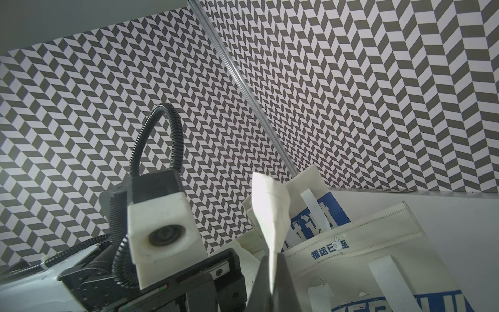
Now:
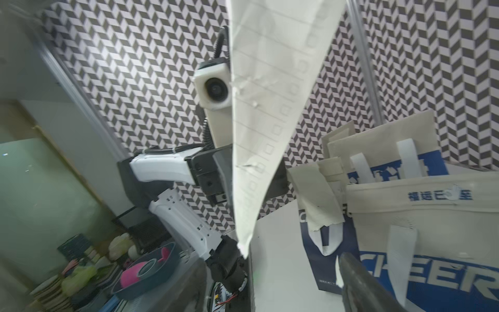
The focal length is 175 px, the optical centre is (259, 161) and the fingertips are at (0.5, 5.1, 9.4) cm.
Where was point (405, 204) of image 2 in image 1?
[313, 264]
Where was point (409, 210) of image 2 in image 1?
[317, 267]
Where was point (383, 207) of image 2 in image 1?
[301, 271]
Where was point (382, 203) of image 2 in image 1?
[300, 268]
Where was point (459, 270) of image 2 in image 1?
[365, 308]
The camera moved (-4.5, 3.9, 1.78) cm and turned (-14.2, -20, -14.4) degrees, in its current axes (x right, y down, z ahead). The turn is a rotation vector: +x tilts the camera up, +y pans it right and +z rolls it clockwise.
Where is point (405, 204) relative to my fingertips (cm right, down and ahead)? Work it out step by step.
Match in image 1: (313, 264)
Lens distortion: small
Without the rotation = (313, 264) rotated by (14.2, 20, 14.4) degrees = (353, 240)
Parallax in x = 353 - 405 = -52 px
Pixels from centre = 353 - 259 = 94 px
Depth = (focal length × move right - pixels from centre × move ahead) / parallax = (175 × (-4.5) - 94 × 1.78) / (-52) = (-787.5 - 167.32) / (-52) = -954.82 / (-52) = 18.4 cm
Right of the camera ≈ 15.4 cm
Down from the camera ≈ 4.2 cm
Offset = (right, down, depth) - fingertips = (15.4, 4.2, 18.4) - (0.5, 5.1, 9.4) = (14.9, -0.9, 9.0) cm
Between the fingers? no
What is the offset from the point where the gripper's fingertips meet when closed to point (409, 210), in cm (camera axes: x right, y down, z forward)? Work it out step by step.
Match in image 1: (317, 267)
Lens distortion: small
Without the rotation = (317, 267) rotated by (14.2, 20, 14.4) degrees = (357, 245)
Parallax in x = 357 - 409 = -52 px
Pixels from centre = 357 - 259 = 98 px
Depth = (focal length × move right - pixels from centre × move ahead) / parallax = (175 × (-4.5) - 98 × 1.78) / (-52) = (-787.5 - 174.44) / (-52) = -961.94 / (-52) = 18.5 cm
Right of the camera ≈ 16.0 cm
Down from the camera ≈ 4.8 cm
Offset = (right, down, depth) - fingertips = (16.0, 4.8, 18.5) - (0.5, 5.1, 9.4) = (15.5, -0.3, 9.1) cm
Between the fingers? no
